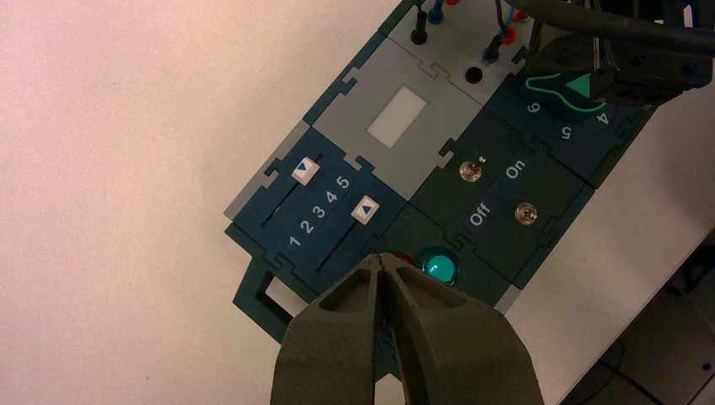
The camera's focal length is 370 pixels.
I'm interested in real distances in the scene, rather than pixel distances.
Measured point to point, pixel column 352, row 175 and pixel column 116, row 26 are 13.6 inches apart.
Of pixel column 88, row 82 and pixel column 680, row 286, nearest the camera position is pixel column 88, row 82.
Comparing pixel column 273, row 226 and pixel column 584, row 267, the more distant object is pixel column 584, row 267.
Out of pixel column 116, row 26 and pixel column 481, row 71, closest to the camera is pixel column 481, row 71.
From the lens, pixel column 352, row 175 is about 11.4 inches away.
